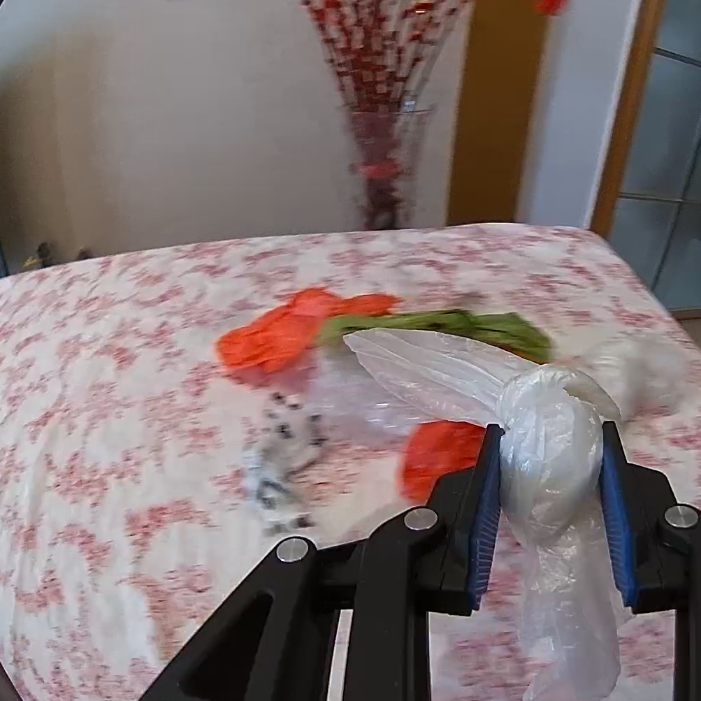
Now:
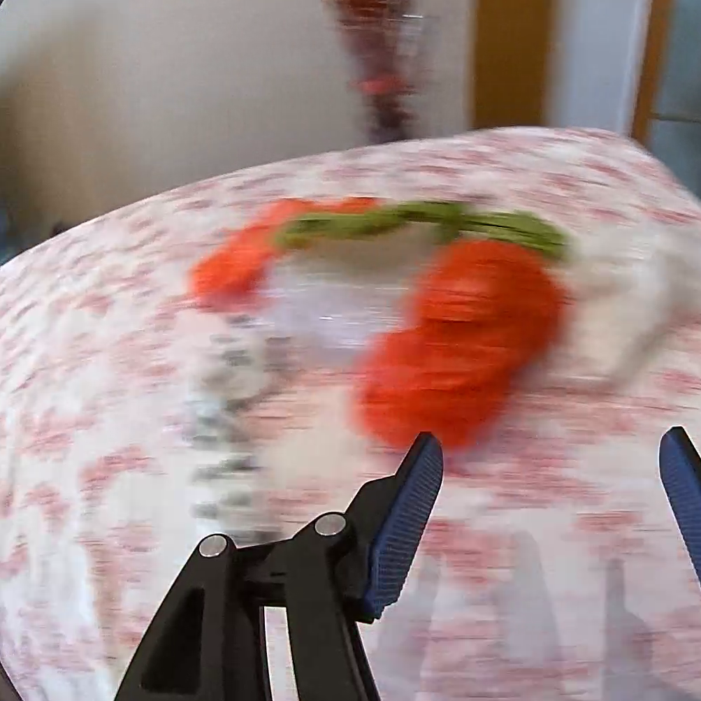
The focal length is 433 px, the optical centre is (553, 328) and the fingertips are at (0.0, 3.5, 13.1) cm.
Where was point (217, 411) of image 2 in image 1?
[274, 477]
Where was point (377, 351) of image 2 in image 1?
[411, 436]
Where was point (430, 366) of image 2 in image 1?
[455, 450]
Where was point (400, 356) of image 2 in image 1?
[431, 441]
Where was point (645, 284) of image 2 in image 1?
[613, 385]
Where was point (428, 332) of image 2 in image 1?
[456, 424]
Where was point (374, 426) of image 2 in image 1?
[409, 493]
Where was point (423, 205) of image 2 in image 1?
[442, 315]
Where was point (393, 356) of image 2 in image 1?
[425, 441]
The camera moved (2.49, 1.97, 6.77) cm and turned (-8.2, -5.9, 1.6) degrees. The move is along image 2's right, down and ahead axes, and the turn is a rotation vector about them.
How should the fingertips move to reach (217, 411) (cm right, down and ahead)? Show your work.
Match in image 1: (274, 477)
Lens distortion: too large to triangulate
Depth ≈ 17.2 cm
Right of the camera ≈ -17.5 cm
Down from the camera ≈ 4.3 cm
From the fingertips = (right, down, depth) - fingertips = (-17.5, 4.3, 17.2) - (0.0, 3.5, 13.1) = (-17.5, 0.8, 4.1) cm
Between the fingers? no
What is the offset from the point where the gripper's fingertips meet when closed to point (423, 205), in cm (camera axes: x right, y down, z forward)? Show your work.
Match in image 1: (442, 315)
Lens distortion: too large to triangulate
Depth ≈ 22.5 cm
Right of the camera ≈ -7.2 cm
Down from the camera ≈ -6.8 cm
From the fingertips = (right, down, depth) - fingertips = (-7.2, -6.8, 22.5) - (0.0, 3.5, 13.1) = (-7.2, -10.3, 9.4) cm
Between the fingers? no
